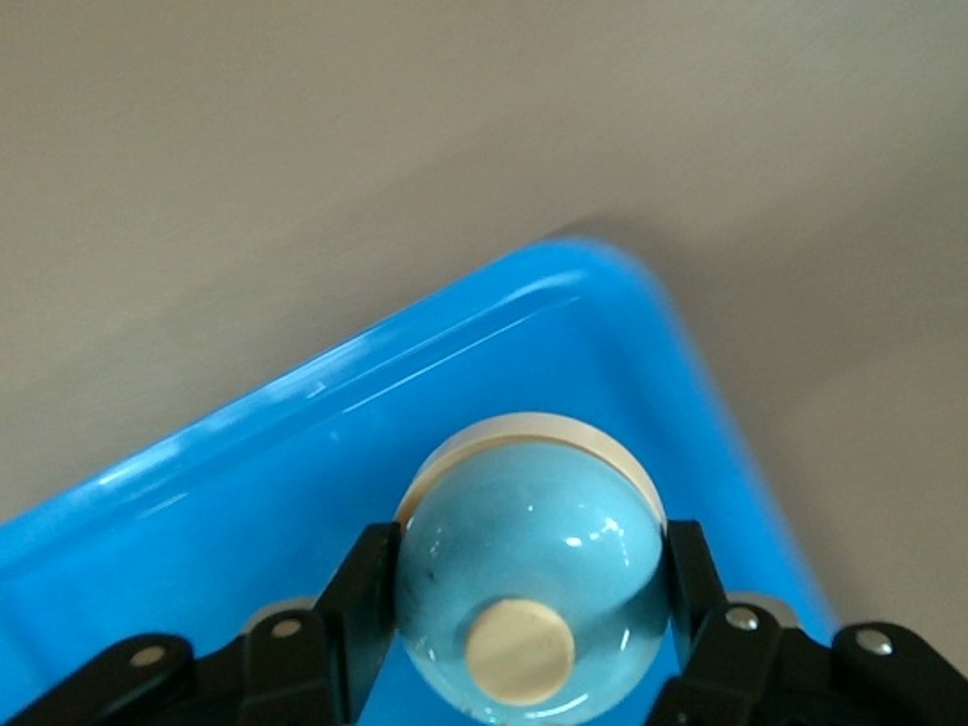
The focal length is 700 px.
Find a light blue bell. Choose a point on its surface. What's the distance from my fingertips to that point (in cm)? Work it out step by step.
Where the fingertips would meet: at (532, 551), depth ~ 16.4 cm
Light blue bell: at (526, 569), depth ~ 12.4 cm
Ahead = object depth - fingertip depth = 12.4 - 16.4 = -4.0 cm
Right of the fingertips ~ 0.1 cm
Down from the fingertips ~ -1.1 cm
Total distance = sqrt(ahead**2 + right**2 + down**2) = sqrt((-4.0)**2 + 0.1**2 + (-1.1)**2) = 4.1 cm
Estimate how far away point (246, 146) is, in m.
0.253
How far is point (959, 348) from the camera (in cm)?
25.4
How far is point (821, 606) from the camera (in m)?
0.274
